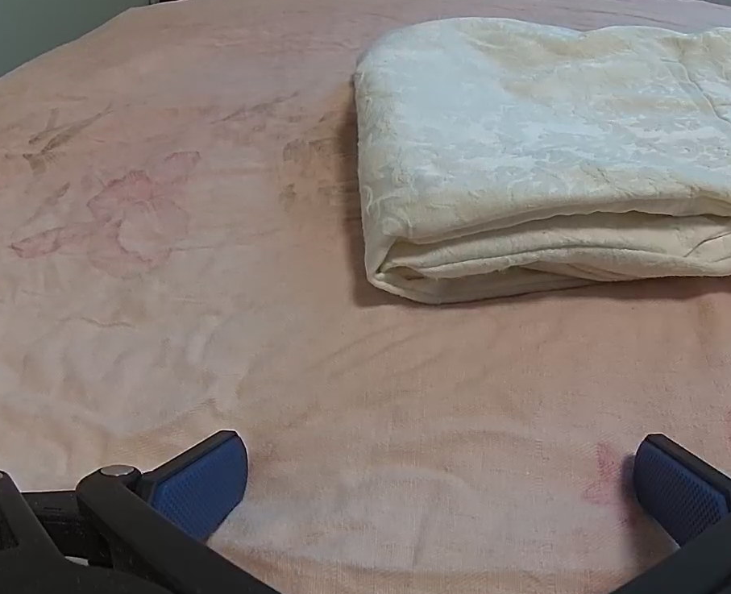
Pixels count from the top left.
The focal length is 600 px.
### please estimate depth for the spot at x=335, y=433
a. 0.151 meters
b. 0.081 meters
a

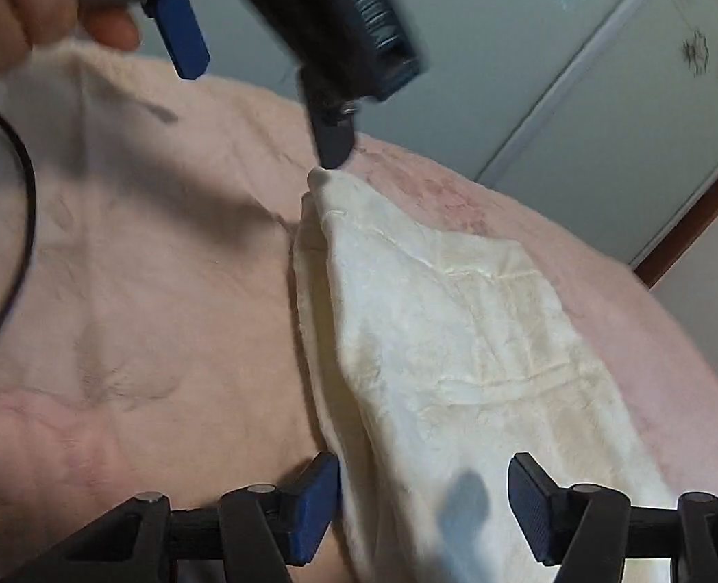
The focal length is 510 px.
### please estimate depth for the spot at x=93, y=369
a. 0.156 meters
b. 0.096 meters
a

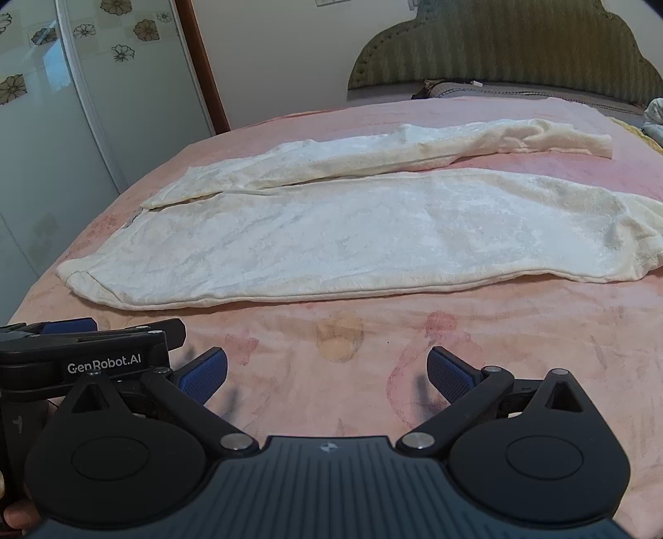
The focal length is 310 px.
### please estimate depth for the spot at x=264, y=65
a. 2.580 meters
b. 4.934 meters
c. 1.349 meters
c

